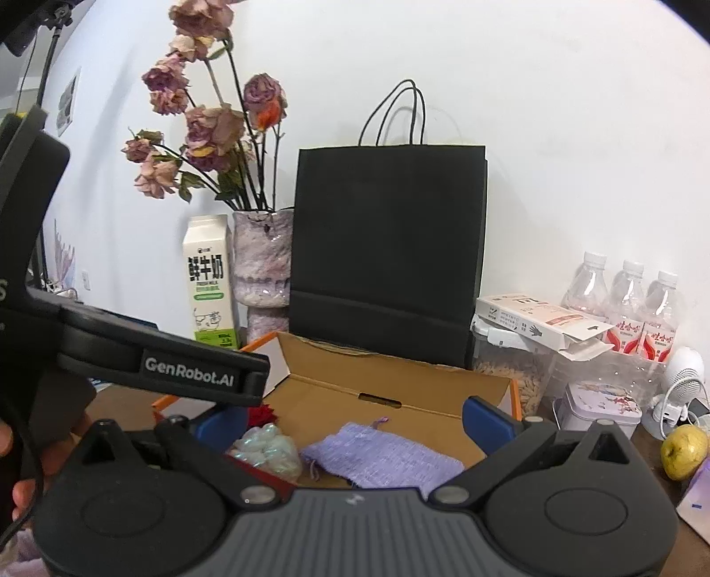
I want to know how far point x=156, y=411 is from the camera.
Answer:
Depth: 0.267 m.
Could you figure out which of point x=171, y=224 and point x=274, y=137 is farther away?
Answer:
Point x=171, y=224 is the more distant one.
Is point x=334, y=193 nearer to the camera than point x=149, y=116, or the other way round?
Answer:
Point x=334, y=193 sits closer.
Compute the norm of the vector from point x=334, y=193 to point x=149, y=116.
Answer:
Roughly 0.765 m in a straight line.
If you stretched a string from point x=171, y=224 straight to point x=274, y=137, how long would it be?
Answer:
It's about 0.393 m.
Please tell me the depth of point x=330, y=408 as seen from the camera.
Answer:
It's roughly 0.414 m from the lens.
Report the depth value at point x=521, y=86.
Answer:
Estimated at 0.331 m.
